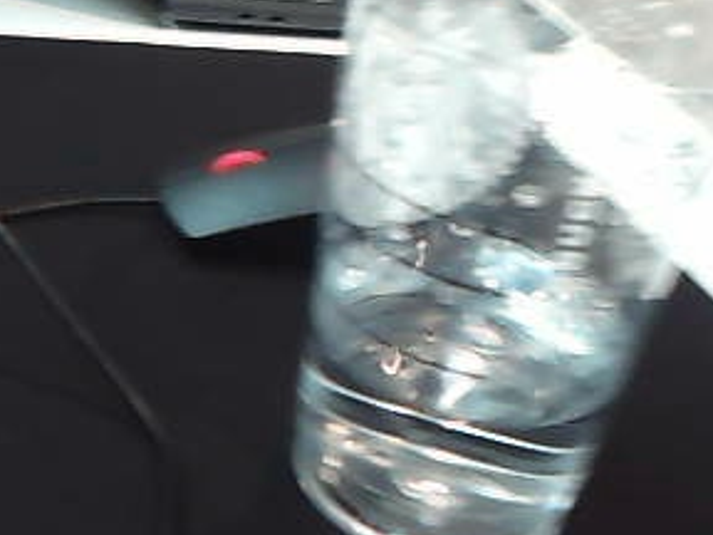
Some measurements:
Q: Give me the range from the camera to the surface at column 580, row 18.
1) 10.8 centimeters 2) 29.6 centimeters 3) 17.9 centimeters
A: 3
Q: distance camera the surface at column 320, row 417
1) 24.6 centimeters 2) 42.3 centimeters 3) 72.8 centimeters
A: 1
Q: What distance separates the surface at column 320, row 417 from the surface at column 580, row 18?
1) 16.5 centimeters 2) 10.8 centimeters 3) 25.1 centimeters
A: 2
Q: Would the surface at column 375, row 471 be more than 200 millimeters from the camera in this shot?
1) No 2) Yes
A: 2
